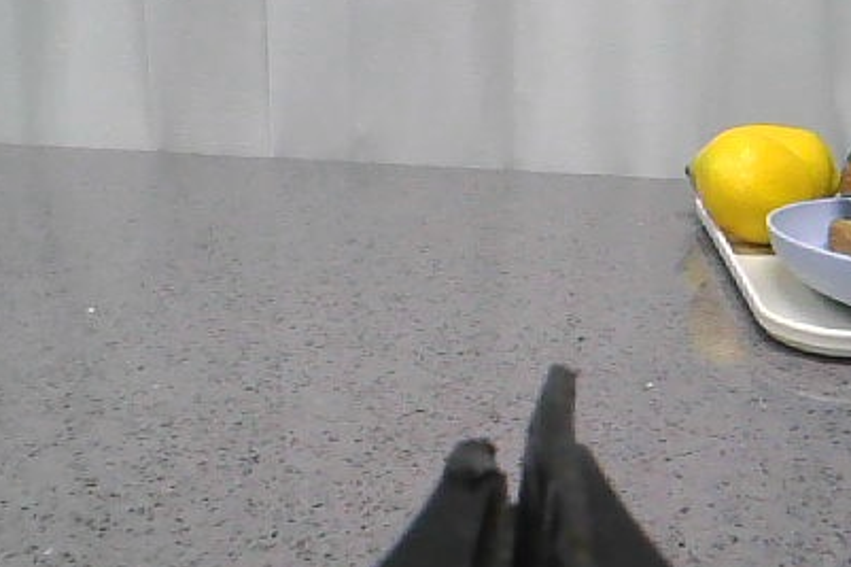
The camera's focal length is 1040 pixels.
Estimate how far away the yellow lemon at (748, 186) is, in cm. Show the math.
Physical size ≈ 6.1 cm
Opposite edges: (715, 220), (789, 146)
Apparent size = √((789 − 715)² + (220 − 146)²) = 105 px
Distance = focal length × physical size / apparent size = 1040 × 6.1 / 105 = 60.4 cm
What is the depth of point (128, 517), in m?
0.313
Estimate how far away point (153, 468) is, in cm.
34.2
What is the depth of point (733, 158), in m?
0.605
